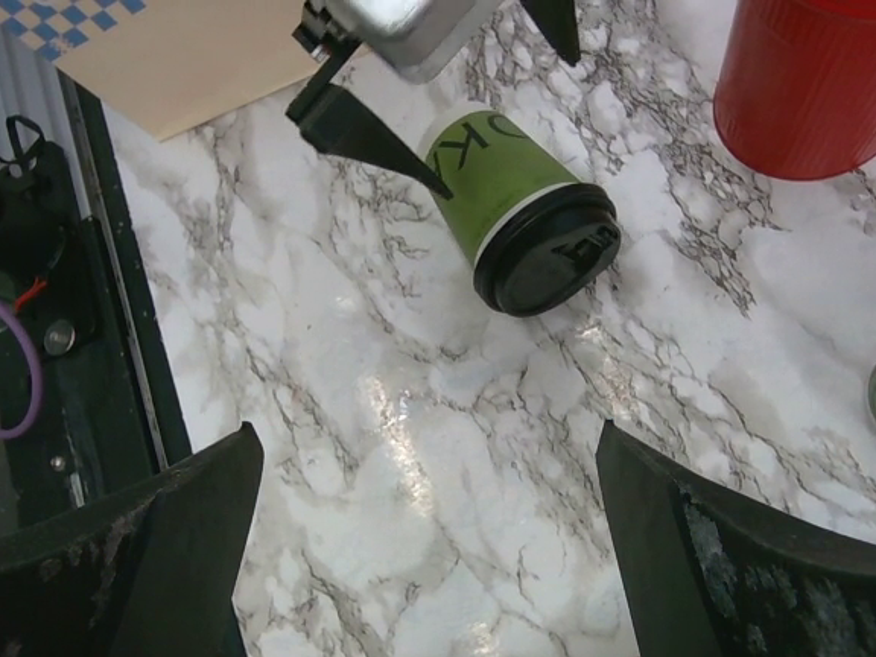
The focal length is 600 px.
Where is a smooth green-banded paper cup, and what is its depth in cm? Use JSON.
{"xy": [536, 231], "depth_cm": 30.3}
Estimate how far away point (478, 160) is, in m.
0.33
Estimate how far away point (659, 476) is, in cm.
10.8
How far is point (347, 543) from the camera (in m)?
0.39
